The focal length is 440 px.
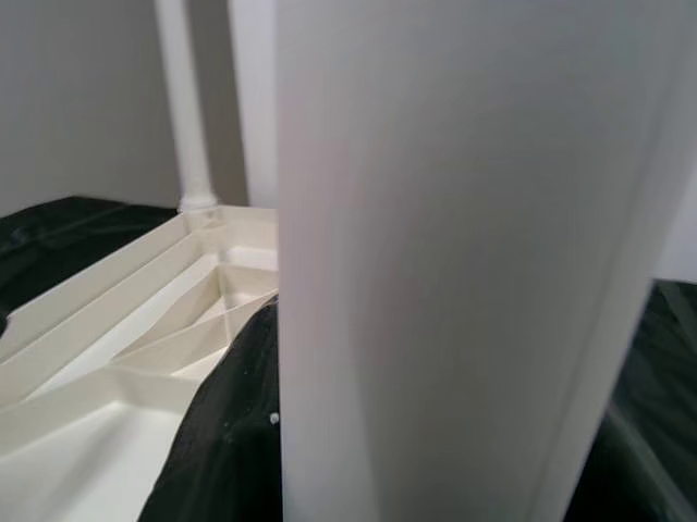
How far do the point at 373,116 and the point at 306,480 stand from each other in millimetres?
48

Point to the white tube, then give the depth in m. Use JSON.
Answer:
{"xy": [459, 262], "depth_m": 0.052}

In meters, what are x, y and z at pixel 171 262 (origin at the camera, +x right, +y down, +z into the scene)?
(-0.195, 0.006, 0.485)

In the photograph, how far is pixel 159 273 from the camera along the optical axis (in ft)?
1.545

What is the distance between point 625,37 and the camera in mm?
45

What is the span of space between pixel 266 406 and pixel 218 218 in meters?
0.531

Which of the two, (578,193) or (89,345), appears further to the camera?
(89,345)

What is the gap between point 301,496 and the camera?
2.40 inches

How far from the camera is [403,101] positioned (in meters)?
0.047

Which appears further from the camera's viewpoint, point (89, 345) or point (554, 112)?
point (89, 345)

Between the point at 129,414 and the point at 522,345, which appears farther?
the point at 129,414

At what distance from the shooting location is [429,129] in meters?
0.047

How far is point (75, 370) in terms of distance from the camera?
336 mm

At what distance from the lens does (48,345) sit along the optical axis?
35.7cm

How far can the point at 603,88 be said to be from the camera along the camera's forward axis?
0.046m

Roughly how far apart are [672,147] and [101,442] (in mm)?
322

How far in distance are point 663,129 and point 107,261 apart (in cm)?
49.3

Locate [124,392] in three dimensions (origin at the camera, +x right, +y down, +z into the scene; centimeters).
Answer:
(-15.9, 9.6, 31.2)
